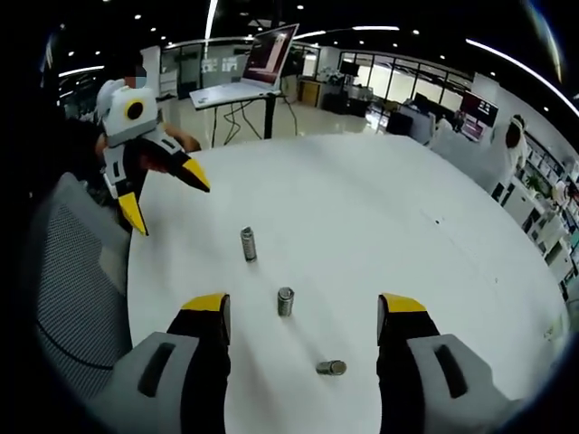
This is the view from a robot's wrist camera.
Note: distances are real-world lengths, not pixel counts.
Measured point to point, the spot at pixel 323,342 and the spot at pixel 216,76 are 5625 mm apart.
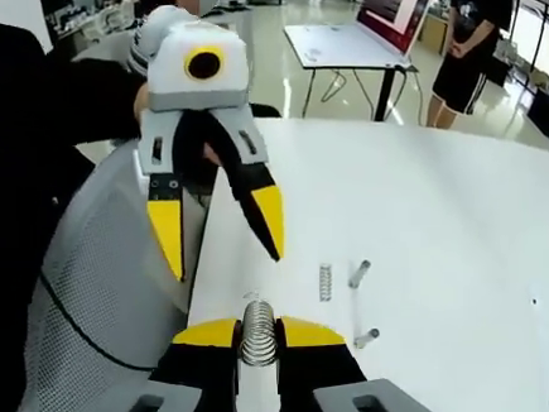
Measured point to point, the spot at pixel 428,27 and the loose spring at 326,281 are 5215 mm apart.
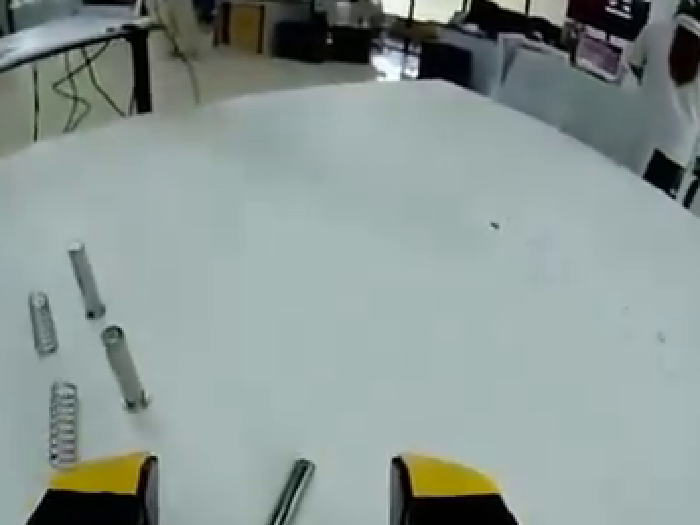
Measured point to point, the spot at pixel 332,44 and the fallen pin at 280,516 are 4861 mm apart.
